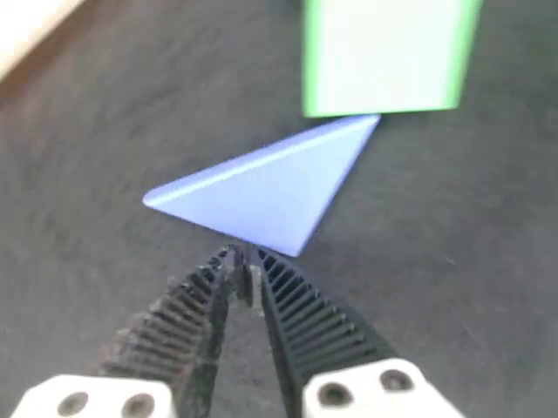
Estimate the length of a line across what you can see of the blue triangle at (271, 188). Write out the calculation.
True size ≈ 3.5 cm
Edge pixels: (257, 150), (297, 256)
Apparent size = √((297 - 257)² + (256 - 150)²) = 113 px
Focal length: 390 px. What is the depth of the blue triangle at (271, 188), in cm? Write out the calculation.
Depth = focal length · true size / apparent size = 390 · 3.5 / 113 = 12.1 cm
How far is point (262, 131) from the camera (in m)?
0.114
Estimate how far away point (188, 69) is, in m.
0.106
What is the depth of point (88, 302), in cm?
13.5
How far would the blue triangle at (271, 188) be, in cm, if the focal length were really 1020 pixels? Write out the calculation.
Depth = focal length · true size / apparent size = 1020 · 3.5 / 113 = 31.6 cm
